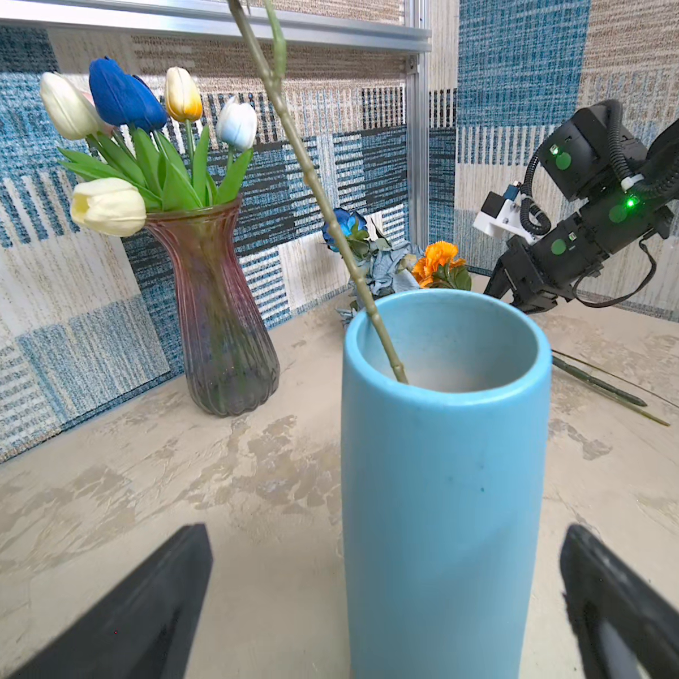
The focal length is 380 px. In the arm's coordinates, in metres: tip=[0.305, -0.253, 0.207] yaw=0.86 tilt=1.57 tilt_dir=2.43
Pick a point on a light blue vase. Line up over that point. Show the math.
Light blue vase: at (447, 469)
Going straight down, the gripper lands: below the picture
Gap right in the picture: about 0.021 m
Gap up in the picture: about 0.019 m
Picture right, in the arm's axes = (cos(yaw), sin(yaw)) = (cos(0.86), sin(0.86)) = (0.652, 0.758)
Picture up, in the arm's axes = (-sin(yaw), cos(yaw)) = (-0.758, 0.652)
Move = gap right * picture right + gap up * picture up = 0.021 * (0.652, 0.758) + 0.019 * (-0.758, 0.652) = (-0.001, 0.028) m
New position = tip + move = (0.305, -0.253) + (-0.001, 0.028) = (0.304, -0.225) m
Length of the move = sqrt((-0.001)^2 + 0.028^2) = 0.028 m
Lined up already (within 0.02 m)? 0.028 >= 0.02, so no
